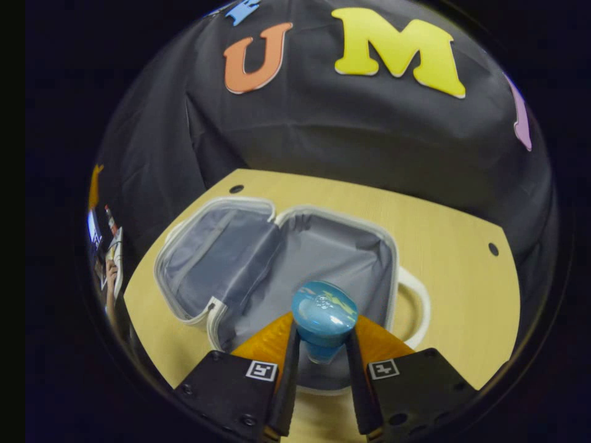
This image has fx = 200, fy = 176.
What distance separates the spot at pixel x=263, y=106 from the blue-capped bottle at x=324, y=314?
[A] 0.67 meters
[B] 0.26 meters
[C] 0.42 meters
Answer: A
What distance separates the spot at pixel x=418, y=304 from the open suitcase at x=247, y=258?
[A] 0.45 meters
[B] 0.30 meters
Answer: B
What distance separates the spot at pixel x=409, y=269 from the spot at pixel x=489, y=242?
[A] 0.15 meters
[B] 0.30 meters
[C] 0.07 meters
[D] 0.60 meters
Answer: B
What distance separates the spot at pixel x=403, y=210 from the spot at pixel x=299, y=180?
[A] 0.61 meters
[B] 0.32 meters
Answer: B
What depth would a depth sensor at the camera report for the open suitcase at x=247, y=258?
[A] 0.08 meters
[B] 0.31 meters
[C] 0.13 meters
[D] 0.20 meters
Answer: B
